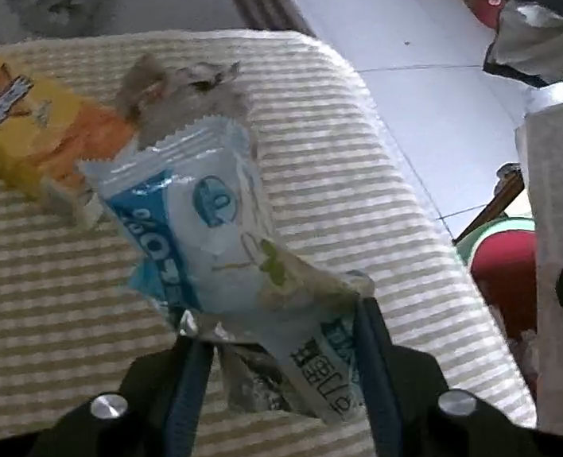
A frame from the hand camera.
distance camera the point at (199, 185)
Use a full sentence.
The camera sees the point at (199, 185) at a depth of 10.5 centimeters.
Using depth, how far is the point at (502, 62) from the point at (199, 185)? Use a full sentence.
The actual distance between the point at (502, 62) and the point at (199, 185) is close to 73.7 centimeters.
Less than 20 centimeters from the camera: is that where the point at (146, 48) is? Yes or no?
no
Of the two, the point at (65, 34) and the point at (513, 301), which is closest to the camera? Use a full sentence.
Between the point at (513, 301) and the point at (65, 34), the nearer to the camera turns out to be the point at (65, 34).
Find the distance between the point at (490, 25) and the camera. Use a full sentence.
The distance between the lens and the point at (490, 25) is 197.7 centimeters.
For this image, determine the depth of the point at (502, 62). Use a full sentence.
In camera coordinates, the point at (502, 62) has a depth of 69.1 centimeters.
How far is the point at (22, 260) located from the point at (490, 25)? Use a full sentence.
In the real scene, the point at (22, 260) and the point at (490, 25) are separated by 226.6 centimeters, point to point.
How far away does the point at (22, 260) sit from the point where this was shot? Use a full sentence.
The distance from the camera to the point at (22, 260) is 24.3 centimeters.
